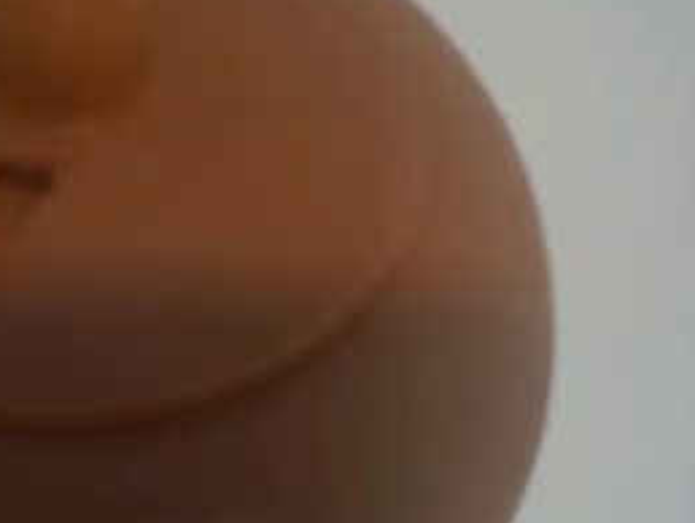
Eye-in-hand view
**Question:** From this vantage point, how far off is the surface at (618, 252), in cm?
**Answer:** 36.1 centimeters

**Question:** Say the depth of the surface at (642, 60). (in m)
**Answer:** 0.368 meters

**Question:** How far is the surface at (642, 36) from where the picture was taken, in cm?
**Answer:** 36.9 centimeters

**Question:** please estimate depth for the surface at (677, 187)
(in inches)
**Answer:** 14.8 inches

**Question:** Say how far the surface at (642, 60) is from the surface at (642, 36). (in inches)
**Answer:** 0.2 inches

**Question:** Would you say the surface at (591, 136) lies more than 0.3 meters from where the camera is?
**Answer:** yes

